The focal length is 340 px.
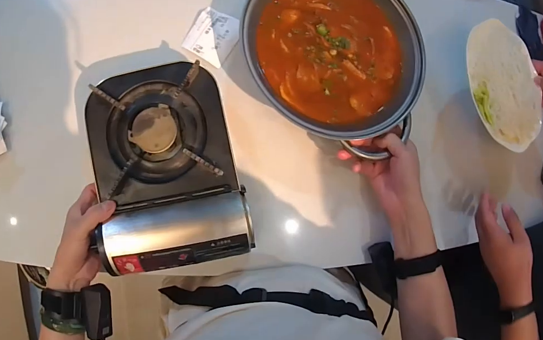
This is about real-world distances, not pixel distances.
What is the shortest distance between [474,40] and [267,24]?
1.004 feet

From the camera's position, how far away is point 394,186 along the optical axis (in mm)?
412

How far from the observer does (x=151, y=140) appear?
36.7 centimetres

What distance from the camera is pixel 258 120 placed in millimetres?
457

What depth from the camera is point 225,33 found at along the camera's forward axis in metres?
0.444

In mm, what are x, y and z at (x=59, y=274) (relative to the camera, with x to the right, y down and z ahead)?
(-247, 131, 336)

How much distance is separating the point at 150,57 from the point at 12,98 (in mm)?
233

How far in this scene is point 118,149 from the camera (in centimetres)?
37.6

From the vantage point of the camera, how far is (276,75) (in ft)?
1.390

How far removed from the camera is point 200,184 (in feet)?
1.276

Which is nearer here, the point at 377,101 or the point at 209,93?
the point at 209,93

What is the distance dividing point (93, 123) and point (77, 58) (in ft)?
0.449

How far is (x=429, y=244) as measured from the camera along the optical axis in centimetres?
38.6

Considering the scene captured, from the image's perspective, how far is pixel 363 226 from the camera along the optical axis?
47.2 cm

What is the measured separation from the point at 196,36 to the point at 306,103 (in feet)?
0.583

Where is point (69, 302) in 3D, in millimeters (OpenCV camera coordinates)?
(-235, 165, 332)

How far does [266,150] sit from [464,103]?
1.156ft

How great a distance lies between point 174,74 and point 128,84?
0.058 meters

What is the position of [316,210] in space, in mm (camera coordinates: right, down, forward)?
(61, 56, 460)
